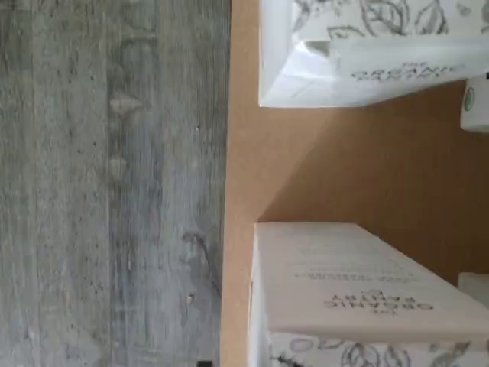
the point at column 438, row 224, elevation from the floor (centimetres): 8
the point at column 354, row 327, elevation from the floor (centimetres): 25
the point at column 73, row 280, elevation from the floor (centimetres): 0
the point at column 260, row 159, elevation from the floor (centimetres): 7
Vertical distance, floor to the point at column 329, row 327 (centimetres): 25
